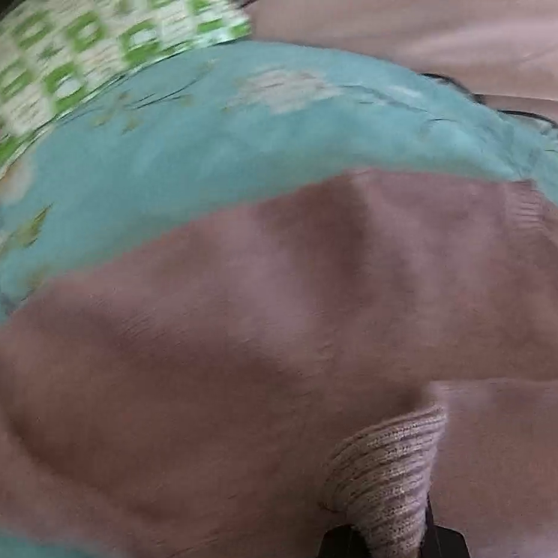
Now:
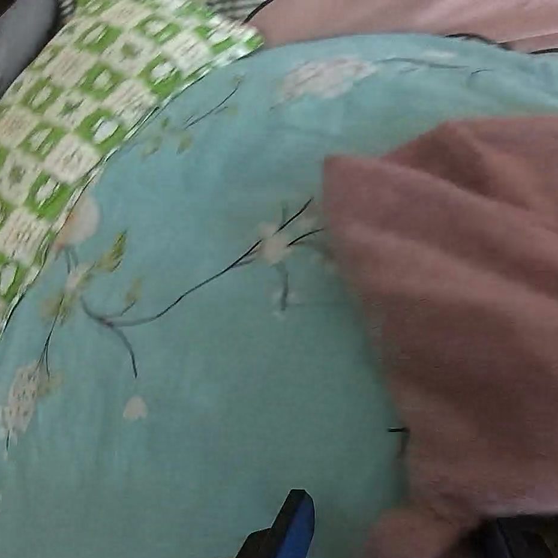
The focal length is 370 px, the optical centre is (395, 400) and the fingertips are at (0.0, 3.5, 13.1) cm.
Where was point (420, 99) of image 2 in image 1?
[364, 136]
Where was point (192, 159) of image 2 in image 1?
[130, 145]
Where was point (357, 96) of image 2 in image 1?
[304, 117]
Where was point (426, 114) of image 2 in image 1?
[362, 152]
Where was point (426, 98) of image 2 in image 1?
[370, 136]
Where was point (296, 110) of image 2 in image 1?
[241, 118]
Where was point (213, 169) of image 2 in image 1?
[144, 161]
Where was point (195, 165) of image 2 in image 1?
[130, 152]
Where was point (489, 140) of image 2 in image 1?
[390, 194]
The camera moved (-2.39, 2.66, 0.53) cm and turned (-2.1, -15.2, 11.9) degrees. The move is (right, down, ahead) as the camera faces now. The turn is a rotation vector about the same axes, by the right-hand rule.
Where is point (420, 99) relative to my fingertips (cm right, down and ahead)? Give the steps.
In image 1: (364, 136)
Lens distortion: too large to triangulate
Depth ≈ 19.9 cm
Right of the camera ≈ 1.8 cm
Down from the camera ≈ -21.5 cm
From the fingertips = (right, down, depth) - fingertips = (1.8, -21.5, 19.9) - (0.0, 3.5, 13.1) = (1.8, -25.0, 6.8) cm
Would closing now pinch that exact spot? no
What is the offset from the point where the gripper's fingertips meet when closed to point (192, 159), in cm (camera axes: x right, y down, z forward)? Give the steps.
In image 1: (130, 145)
Lens distortion: too large to triangulate
Depth ≈ 19.4 cm
Right of the camera ≈ -14.6 cm
Down from the camera ≈ -17.3 cm
From the fingertips = (right, down, depth) - fingertips = (-14.6, -17.3, 19.4) - (0.0, 3.5, 13.1) = (-14.6, -20.8, 6.3) cm
Would closing now pinch that exact spot? no
